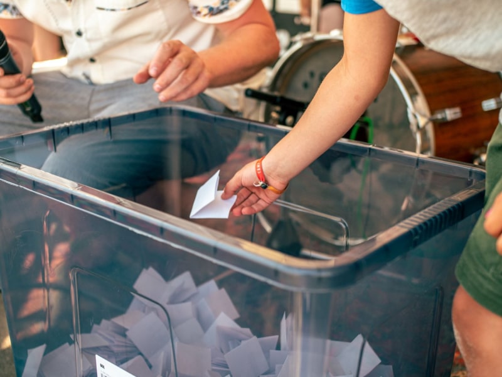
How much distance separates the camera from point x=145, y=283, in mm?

roughly 1016 millimeters

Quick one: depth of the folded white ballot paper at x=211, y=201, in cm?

roughly 112.4 centimeters

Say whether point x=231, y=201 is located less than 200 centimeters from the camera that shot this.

yes

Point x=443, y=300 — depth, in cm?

roughly 104.2 centimeters

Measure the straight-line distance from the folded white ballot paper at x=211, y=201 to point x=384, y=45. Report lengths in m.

roughly 0.315 meters

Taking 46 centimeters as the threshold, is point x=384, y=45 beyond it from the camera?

yes

